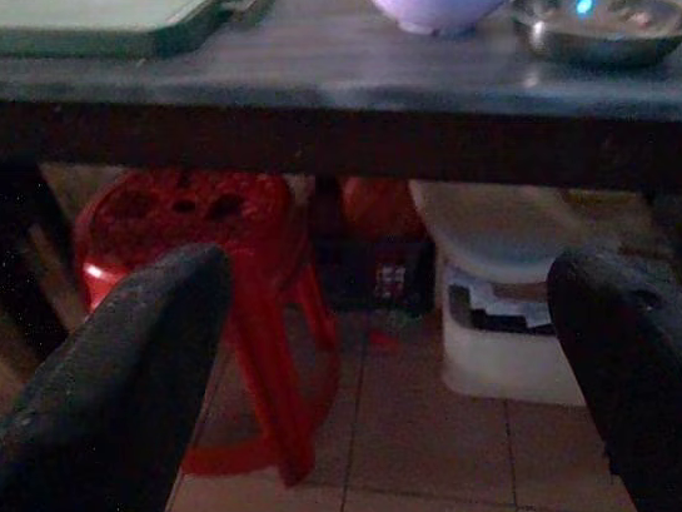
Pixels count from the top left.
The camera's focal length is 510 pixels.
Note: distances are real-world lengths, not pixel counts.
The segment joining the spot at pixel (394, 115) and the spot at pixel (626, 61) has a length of 17 cm.
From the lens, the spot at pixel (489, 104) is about 34 cm away.
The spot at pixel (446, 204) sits 88 cm from the camera.
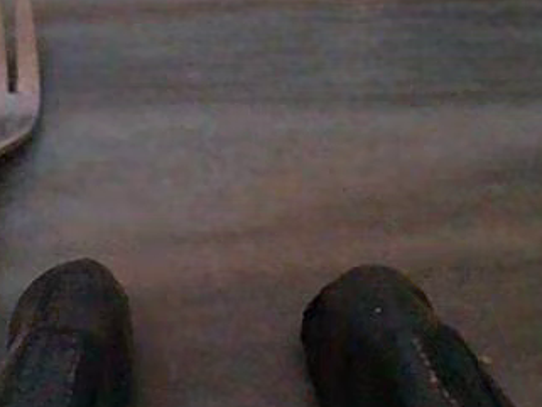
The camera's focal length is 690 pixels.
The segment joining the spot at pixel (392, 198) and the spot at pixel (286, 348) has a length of 4 cm.
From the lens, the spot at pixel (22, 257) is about 11 cm away.
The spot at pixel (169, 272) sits 11 cm from the camera.
